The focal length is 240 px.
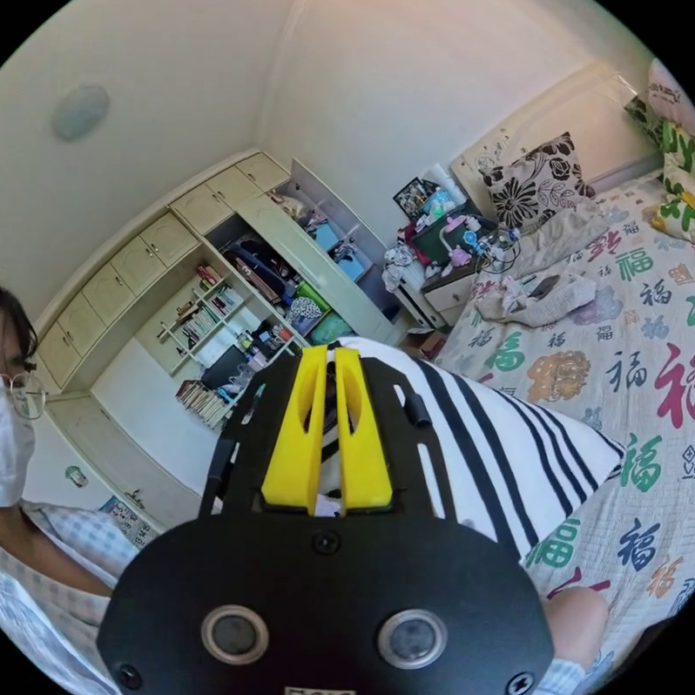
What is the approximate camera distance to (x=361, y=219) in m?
2.254

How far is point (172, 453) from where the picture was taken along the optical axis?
78.55 inches

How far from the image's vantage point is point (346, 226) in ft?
8.116

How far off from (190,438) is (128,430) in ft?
2.336

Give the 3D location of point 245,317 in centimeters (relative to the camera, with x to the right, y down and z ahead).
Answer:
(-107.2, -32.2, 242.3)

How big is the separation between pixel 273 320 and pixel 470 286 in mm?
1715

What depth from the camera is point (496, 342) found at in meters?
0.773

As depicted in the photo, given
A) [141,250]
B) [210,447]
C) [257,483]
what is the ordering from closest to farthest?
[257,483], [141,250], [210,447]

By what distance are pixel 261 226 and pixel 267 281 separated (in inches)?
21.98

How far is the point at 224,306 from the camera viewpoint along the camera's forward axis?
7.572 feet

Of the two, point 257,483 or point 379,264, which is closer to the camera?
point 257,483

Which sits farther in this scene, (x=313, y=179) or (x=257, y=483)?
(x=313, y=179)

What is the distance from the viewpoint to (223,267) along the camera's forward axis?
2061 mm

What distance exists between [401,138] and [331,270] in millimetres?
1357

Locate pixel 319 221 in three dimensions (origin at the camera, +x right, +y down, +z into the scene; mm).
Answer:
(-293, -1386, 2491)

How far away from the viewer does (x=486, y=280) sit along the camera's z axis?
1131 mm

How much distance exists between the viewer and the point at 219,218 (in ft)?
6.426

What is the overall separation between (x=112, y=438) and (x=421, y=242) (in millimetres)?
3191

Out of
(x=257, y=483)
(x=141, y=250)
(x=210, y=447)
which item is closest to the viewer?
(x=257, y=483)

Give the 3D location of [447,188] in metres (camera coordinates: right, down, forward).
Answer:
(0.719, -1.111, 1.452)

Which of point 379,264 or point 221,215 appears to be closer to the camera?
point 221,215

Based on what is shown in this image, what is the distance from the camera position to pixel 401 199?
72.91 inches

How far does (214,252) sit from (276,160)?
1378 mm
